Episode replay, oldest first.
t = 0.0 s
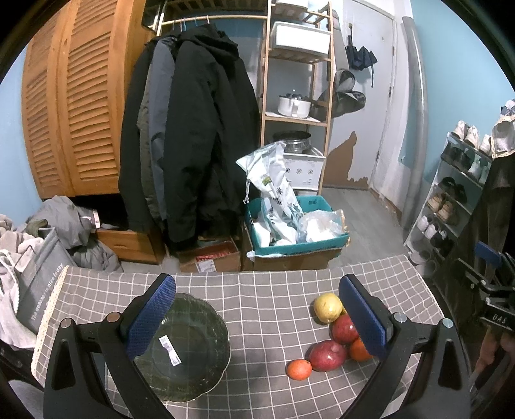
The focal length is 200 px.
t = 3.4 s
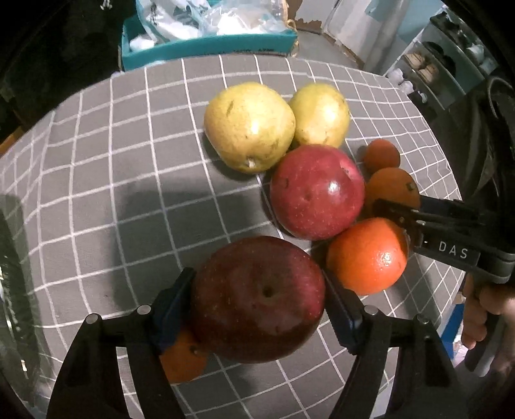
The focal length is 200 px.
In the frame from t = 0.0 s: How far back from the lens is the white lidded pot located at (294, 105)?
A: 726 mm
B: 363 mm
A
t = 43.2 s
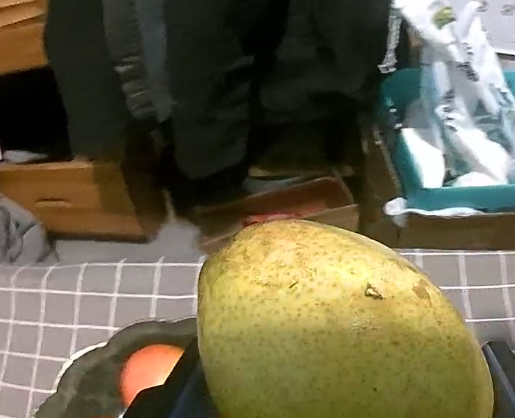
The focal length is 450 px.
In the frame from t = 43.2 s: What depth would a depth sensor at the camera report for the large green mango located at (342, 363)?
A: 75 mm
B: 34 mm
A
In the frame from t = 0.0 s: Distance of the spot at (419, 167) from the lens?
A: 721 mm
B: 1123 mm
B
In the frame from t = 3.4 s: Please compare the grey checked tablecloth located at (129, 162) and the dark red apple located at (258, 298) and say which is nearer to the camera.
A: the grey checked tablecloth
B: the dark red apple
B
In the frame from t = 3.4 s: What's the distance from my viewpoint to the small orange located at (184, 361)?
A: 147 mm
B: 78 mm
B
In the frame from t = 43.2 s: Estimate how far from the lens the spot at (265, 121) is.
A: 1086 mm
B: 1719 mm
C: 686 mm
C
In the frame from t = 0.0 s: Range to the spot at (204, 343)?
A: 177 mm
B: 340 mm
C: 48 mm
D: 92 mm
B
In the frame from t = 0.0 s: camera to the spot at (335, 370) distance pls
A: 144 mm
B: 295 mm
B
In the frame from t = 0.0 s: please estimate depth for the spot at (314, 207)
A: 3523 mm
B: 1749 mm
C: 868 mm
C
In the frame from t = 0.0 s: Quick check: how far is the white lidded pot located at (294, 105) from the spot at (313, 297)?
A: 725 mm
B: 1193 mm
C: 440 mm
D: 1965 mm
A
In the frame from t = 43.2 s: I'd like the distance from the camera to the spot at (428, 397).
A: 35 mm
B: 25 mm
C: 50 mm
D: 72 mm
D
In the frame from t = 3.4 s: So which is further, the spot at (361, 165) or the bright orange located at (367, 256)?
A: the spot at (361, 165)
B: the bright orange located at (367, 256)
A
